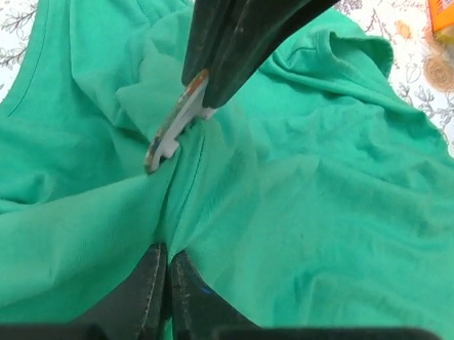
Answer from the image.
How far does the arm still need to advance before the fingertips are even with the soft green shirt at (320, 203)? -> approx. 108 mm
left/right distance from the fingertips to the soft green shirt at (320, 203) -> 109 mm to the right
